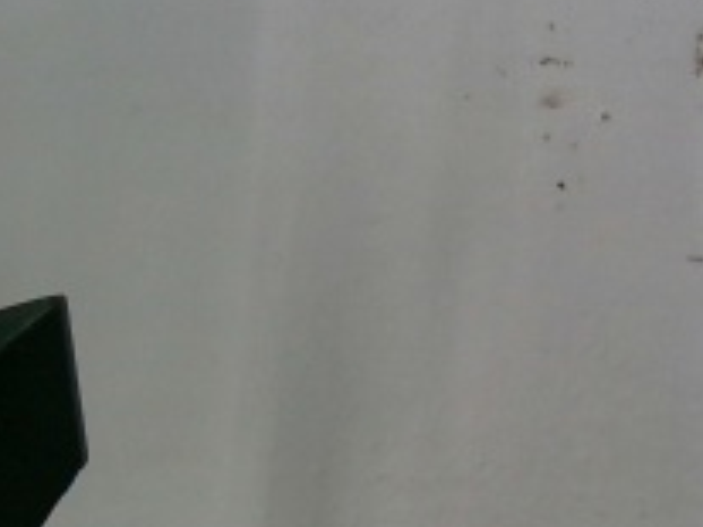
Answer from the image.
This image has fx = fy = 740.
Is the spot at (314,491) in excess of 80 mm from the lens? Yep.
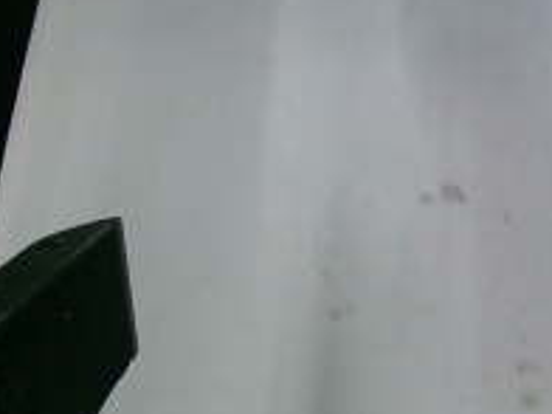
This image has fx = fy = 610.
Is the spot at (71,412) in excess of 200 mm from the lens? Nope.
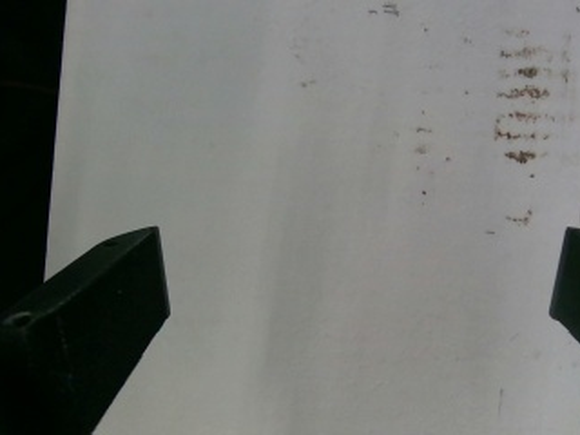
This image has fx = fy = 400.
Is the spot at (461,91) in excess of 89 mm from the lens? Yep.
